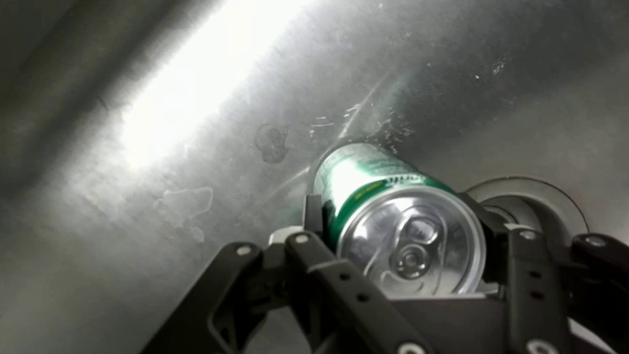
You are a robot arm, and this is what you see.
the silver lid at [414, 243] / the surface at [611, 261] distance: 0.06 meters
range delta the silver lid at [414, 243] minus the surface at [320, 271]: 0.04 meters
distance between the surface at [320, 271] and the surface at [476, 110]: 0.17 meters
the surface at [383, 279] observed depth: 0.14 meters
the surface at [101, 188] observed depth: 0.22 meters
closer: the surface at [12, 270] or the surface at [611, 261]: the surface at [611, 261]
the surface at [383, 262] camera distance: 0.14 meters
